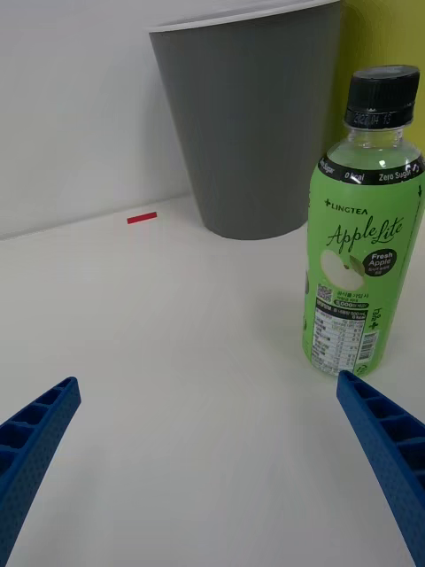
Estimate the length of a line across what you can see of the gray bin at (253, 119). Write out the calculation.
Real span ≈ 28.1 cm
Edge pixels: (243, 7), (296, 229)
Apparent span = √((296 − 243)² + (229 − 7)²) = 228 px
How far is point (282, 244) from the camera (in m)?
0.42
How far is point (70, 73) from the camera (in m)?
0.43
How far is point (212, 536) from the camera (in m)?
0.20
